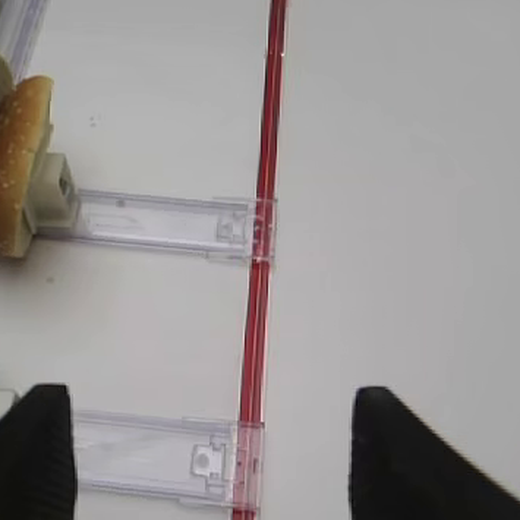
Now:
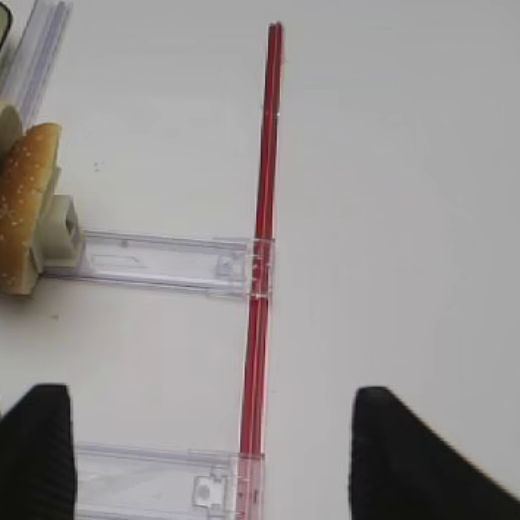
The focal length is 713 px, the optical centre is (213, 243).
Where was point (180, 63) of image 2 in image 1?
[180, 8]
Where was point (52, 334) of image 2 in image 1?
[47, 298]
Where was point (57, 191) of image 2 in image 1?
[50, 149]
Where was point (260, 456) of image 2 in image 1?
[259, 424]
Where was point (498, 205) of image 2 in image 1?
[511, 163]
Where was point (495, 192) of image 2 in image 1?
[508, 149]
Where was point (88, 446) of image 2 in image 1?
[86, 413]
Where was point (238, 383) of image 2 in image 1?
[238, 349]
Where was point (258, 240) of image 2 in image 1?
[260, 200]
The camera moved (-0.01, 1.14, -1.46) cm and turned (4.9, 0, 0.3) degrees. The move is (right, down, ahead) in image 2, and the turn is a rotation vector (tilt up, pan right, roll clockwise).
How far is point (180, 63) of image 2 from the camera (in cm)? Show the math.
In image 1: (180, 8)
Lens distortion: small
With the camera's turn undone = (180, 8) rotated by (-4.9, 0, -0.3) degrees = (180, 74)
Disparity in y = 74 - 63 = 11 px
Pixels from centre = 74 - 243 = -169 px
Depth = (focal length * move down - pixels from centre * move ahead) / disparity = (713 * 1.14 - (-169) * (-1.46)) / 11 = (812.82 - 246.74) / 11 = 566.08 / 11 = 51.5 cm
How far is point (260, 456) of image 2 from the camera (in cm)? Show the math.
In image 1: (259, 424)
Lens distortion: small
With the camera's turn undone = (259, 424) rotated by (-4.9, 0, -0.3) degrees = (261, 490)
Disparity in y = 490 - 456 = 34 px
Pixels from centre = 490 - 243 = 247 px
Depth = (focal length * move down - pixels from centre * move ahead) / disparity = (713 * 1.14 - 247 * (-1.46)) / 34 = (812.82 - (-360.62)) / 34 = 1173.44 / 34 = 34.5 cm
